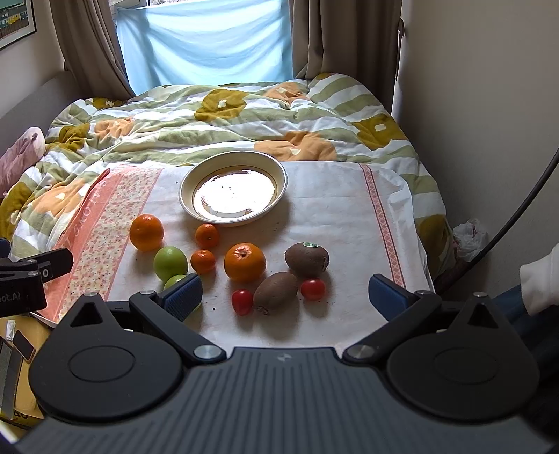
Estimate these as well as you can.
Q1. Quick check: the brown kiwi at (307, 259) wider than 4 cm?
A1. yes

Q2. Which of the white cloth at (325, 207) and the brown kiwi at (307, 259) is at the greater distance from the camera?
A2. The white cloth lies farther out.

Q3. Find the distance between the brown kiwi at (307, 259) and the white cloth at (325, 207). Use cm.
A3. I get 14.1 cm.

